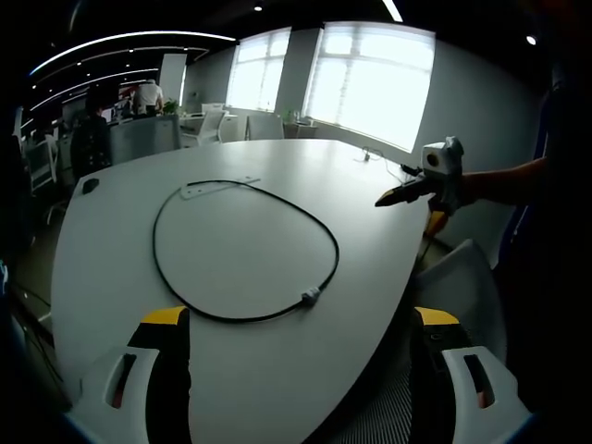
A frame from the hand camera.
Prompt: Check if the gland located at [310, 296] is closer to camera than pixel [178, 178]. Answer yes or no.
Response: yes

Prompt: Distance to pixel [386, 244] exceeds distance to pixel [256, 252] by how much? Report lengths in inches.
Response: 4.2

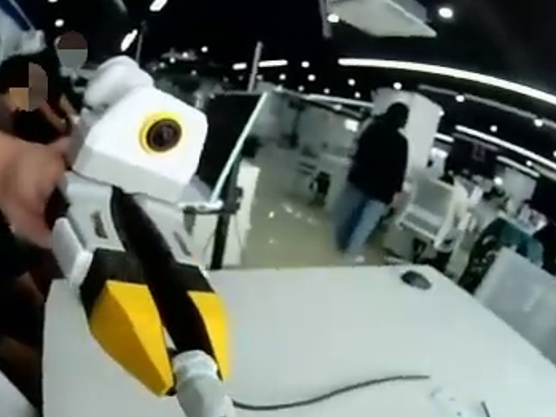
Prompt: Check if pixel [338, 271] is closer to camera than pixel [327, 81]. Answer yes or no.
Response: yes

Prompt: Distance to pixel [193, 53] exceeds distance to pixel [115, 368] by how much? Report lengths in inches.
Response: 166.2

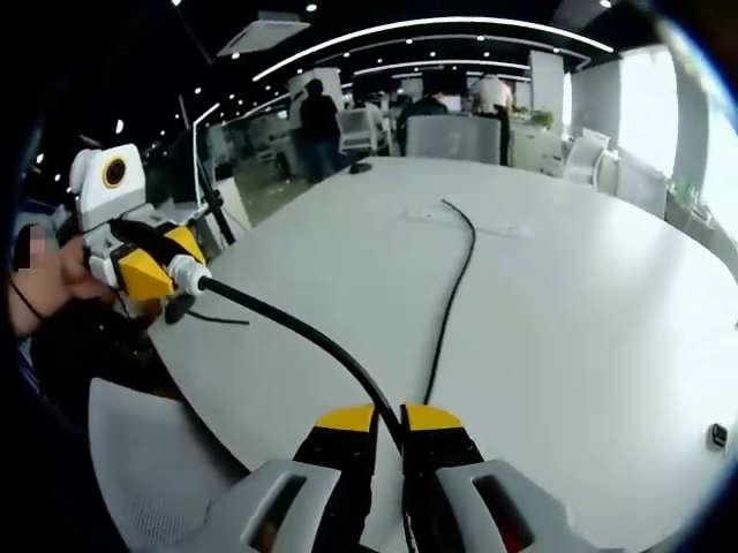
Prompt: Check if the gland located at [188, 277] is closer to camera than pixel [298, 345]. Answer yes or no.
Response: yes

Prompt: Distance to pixel [285, 146] exceeds distance to pixel [393, 320] by how much? Report lengths in inches.
Response: 130.3

